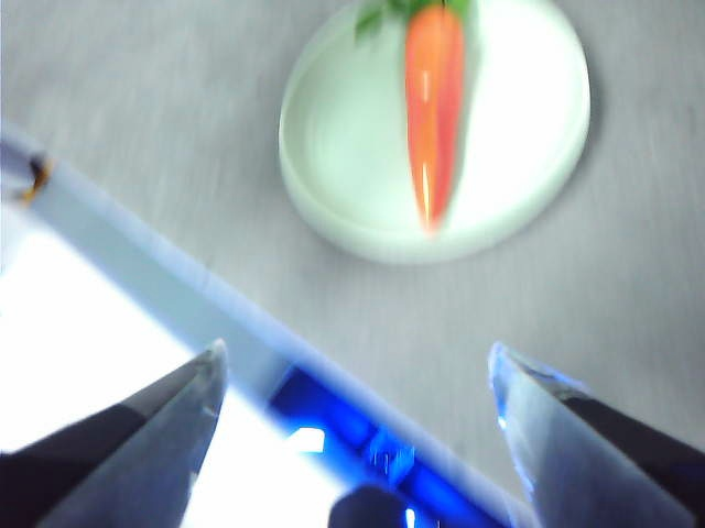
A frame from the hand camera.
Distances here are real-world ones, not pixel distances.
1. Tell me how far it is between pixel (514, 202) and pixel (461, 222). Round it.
3 cm
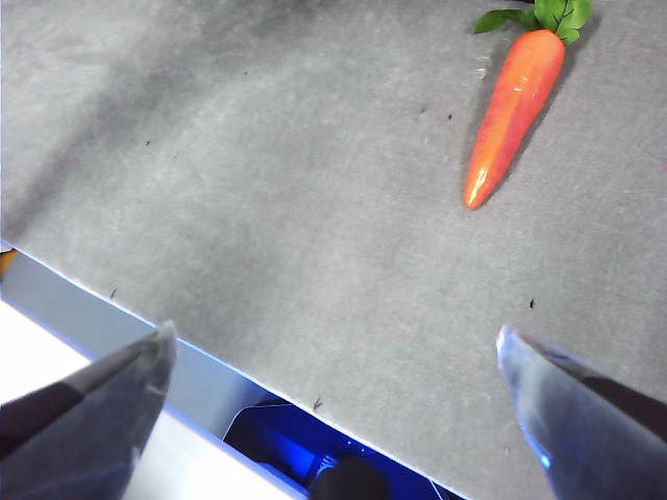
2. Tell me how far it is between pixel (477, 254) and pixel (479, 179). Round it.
5 cm
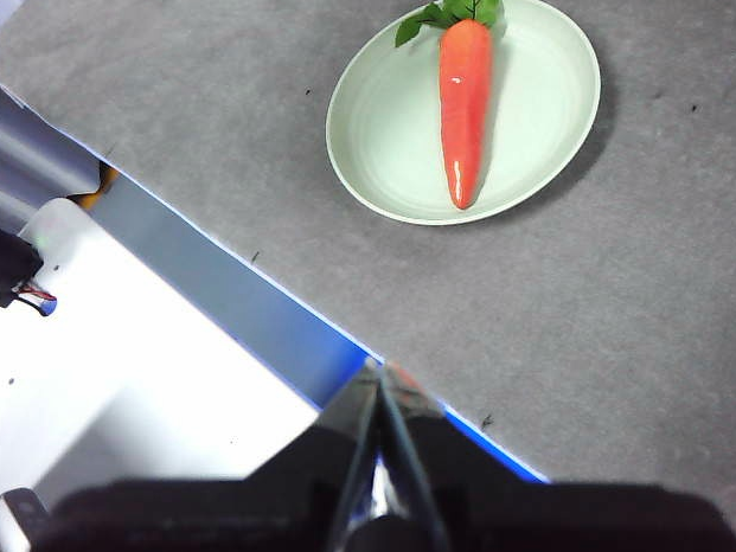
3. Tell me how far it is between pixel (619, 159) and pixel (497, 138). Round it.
8 cm
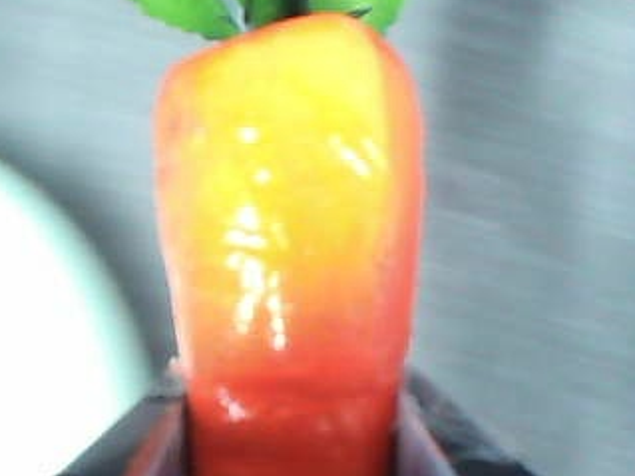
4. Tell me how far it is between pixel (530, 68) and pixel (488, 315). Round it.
7 cm
